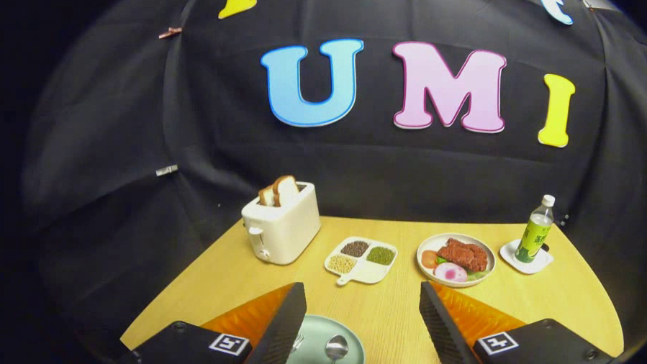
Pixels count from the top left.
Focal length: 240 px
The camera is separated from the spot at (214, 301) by 448 millimetres.
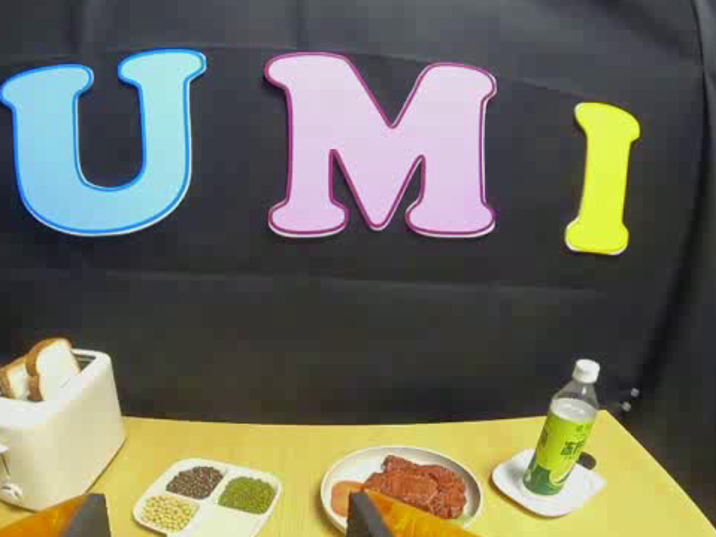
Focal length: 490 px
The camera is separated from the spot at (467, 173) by 772 millimetres.
